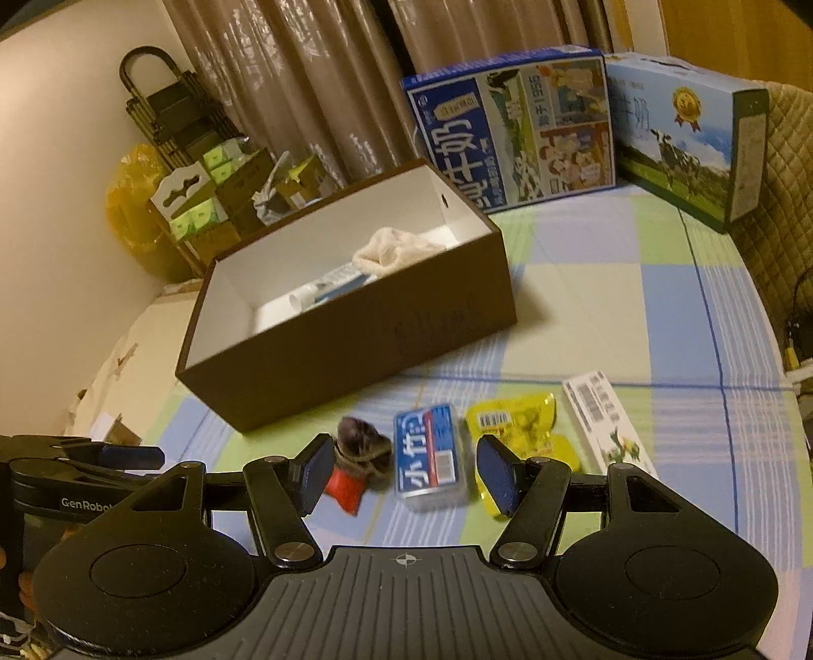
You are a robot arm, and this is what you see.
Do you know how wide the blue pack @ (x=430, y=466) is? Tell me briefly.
I'd say 0.054m.
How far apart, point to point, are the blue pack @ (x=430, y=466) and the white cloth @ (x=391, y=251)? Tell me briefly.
They're about 0.264m apart.
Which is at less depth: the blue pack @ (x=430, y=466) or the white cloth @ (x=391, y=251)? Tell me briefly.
The blue pack is closer to the camera.
